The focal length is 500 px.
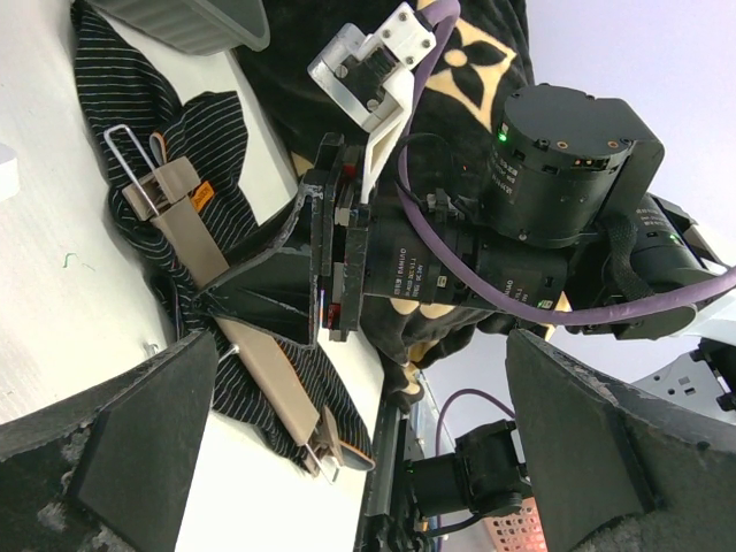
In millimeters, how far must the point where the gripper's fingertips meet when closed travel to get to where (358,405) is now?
399

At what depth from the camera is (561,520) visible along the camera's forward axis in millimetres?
108

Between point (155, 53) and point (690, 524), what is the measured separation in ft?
1.346

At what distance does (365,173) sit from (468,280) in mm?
72

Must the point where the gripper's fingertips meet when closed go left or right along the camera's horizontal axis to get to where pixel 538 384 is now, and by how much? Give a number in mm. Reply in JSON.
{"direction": "right", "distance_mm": 43}

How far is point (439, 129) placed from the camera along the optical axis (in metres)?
0.513

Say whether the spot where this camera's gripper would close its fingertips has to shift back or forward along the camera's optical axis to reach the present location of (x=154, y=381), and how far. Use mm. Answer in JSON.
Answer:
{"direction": "back", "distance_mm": 45}

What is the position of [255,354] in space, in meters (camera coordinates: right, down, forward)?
(-0.072, 0.051, 0.318)

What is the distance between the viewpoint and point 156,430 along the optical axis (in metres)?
0.104

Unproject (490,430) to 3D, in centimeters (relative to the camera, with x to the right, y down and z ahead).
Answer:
(13.4, 16.9, 54.1)

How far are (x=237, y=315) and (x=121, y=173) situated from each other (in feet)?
0.328

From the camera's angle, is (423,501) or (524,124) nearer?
(524,124)

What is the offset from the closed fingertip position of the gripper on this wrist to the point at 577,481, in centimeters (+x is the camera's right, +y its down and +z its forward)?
(4.4, 2.2, -5.0)

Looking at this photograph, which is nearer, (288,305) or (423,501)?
(288,305)

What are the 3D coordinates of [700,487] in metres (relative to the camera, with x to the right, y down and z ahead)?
(0.043, 0.027, 0.063)

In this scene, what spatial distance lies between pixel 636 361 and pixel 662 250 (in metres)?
0.599

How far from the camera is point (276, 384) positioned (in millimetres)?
332

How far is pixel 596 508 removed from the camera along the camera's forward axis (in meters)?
0.091

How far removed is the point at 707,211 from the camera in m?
0.713

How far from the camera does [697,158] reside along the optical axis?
2.267 ft

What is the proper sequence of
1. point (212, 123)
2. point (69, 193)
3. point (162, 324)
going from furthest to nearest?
point (212, 123) > point (162, 324) > point (69, 193)

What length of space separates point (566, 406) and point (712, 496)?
4.3 cm

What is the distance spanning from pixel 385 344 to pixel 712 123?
0.539 meters

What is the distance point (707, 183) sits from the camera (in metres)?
0.700

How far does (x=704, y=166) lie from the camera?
2.272 feet

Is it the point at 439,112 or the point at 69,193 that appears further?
the point at 439,112

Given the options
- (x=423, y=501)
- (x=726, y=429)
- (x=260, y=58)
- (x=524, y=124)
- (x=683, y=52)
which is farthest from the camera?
(x=683, y=52)
